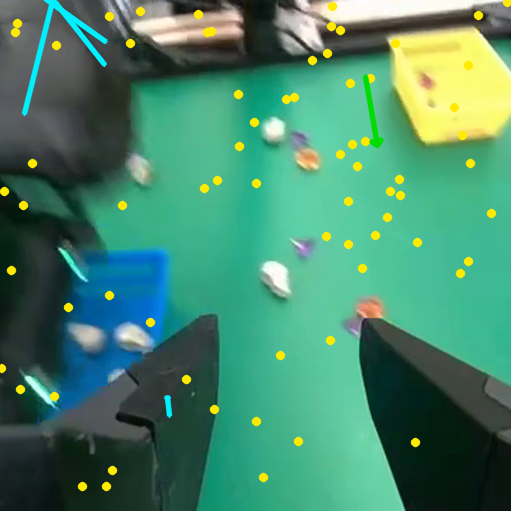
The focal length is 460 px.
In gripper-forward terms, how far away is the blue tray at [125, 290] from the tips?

29.2 centimeters

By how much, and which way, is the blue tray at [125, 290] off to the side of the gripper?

Left by 12.6 centimeters

